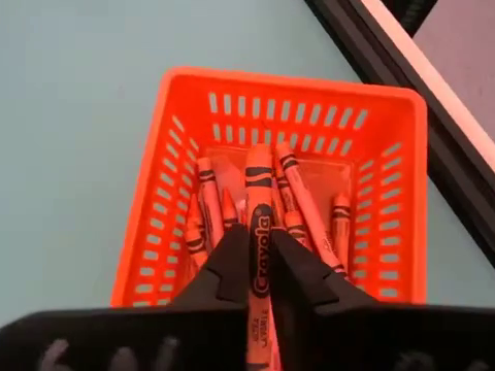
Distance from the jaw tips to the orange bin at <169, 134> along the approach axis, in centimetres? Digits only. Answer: 5.6
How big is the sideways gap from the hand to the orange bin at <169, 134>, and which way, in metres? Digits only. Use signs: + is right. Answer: -0.037
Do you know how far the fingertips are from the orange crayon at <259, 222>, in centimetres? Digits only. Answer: 1.1
